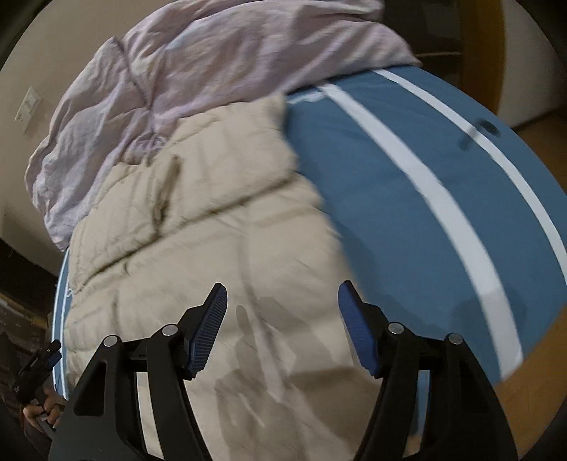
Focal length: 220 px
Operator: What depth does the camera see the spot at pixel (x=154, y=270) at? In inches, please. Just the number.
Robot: 8.4
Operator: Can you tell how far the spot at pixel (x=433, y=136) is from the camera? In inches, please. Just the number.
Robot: 8.3
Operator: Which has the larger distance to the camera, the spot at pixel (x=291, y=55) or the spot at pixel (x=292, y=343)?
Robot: spot at pixel (x=291, y=55)
